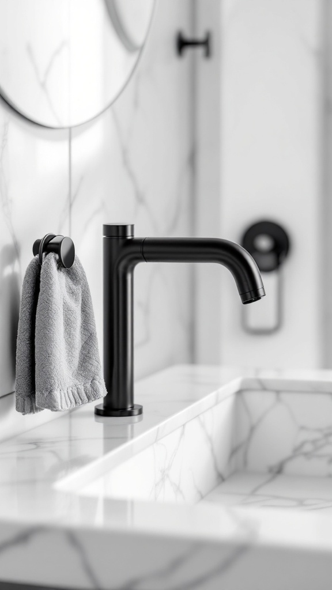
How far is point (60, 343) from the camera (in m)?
1.189
